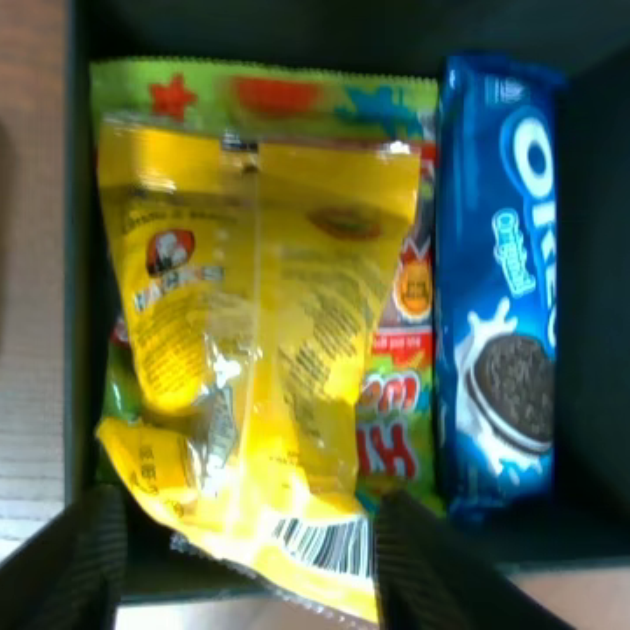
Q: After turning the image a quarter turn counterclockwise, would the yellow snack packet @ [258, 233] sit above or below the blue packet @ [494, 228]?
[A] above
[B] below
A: [B]
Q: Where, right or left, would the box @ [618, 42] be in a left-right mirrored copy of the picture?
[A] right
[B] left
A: [B]
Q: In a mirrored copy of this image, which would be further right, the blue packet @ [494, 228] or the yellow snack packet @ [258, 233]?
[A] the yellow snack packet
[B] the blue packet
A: [A]
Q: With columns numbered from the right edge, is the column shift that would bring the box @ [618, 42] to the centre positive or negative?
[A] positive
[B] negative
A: [A]
